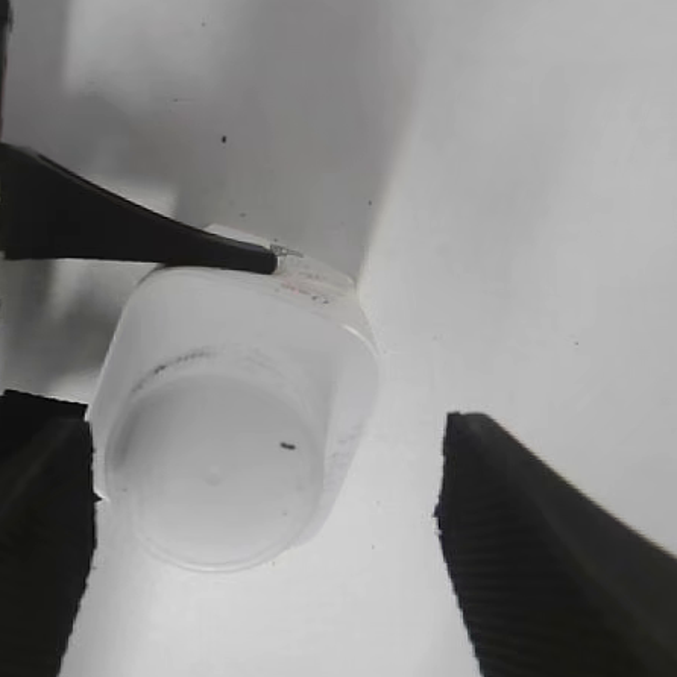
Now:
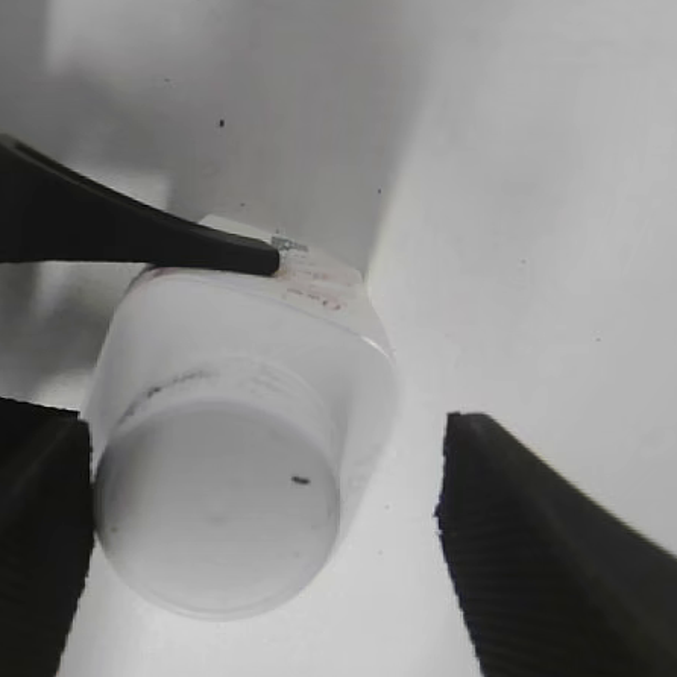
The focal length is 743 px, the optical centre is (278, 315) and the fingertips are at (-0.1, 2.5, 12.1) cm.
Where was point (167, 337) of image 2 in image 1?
[173, 322]
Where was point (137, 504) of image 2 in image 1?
[143, 466]
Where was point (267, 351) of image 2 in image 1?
[261, 336]
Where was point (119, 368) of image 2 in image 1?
[129, 351]
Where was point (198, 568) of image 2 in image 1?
[196, 524]
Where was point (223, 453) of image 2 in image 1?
[220, 422]
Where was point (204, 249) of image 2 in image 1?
[207, 250]
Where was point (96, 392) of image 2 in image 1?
[107, 376]
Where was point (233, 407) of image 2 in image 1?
[229, 381]
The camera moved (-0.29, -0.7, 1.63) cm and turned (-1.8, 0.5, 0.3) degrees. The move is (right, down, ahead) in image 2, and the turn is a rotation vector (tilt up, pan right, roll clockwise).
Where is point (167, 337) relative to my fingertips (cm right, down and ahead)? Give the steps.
Match in image 1: (173, 322)
Lens distortion: small
With the camera's turn undone = (173, 322) rotated by (1.8, -0.5, -0.3) degrees = (166, 299)
Shift in y = 299 - 337 = -38 px
Pixels from centre = 299 - 315 = -16 px
Depth = (focal length * move down - pixels from centre * move ahead) / shift = (743 * (-0.7) - (-16) * 1.63) / (-38) = (-520.1 - (-26.08)) / (-38) = -494.02 / (-38) = 13.0 cm
Right of the camera = (x - centre x) * depth / focal length = (167 - 278) * 13.0 / 743 = -1.9 cm
Down from the camera = (y - centre y) * depth / focal length = (337 - 315) * 13.0 / 743 = 0.4 cm
From the fingertips = (right, down, depth) - fingertips = (-1.9, 0.4, 13.0) - (-0.1, 2.5, 12.1) = (-1.8, -2.1, 0.9) cm
Between the fingers? no
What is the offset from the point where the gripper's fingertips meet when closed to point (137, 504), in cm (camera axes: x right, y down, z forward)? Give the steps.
Match in image 1: (143, 466)
Lens distortion: small
With the camera's turn undone = (143, 466) rotated by (1.8, -0.5, -0.3) degrees = (138, 443)
Shift in y = 443 - 504 = -61 px
Pixels from centre = 443 - 315 = 128 px
Depth = (focal length * move down - pixels from centre * move ahead) / shift = (743 * (-0.7) - 128 * 1.63) / (-61) = (-520.1 - 208.64) / (-61) = -728.74 / (-61) = 11.9 cm
Right of the camera = (x - centre x) * depth / focal length = (137 - 278) * 11.9 / 743 = -2.3 cm
Down from the camera = (y - centre y) * depth / focal length = (504 - 315) * 11.9 / 743 = 3.0 cm
From the fingertips = (right, down, depth) - fingertips = (-2.3, 3.0, 11.9) - (-0.1, 2.5, 12.1) = (-2.2, 0.5, -0.2) cm
Between the fingers? maybe
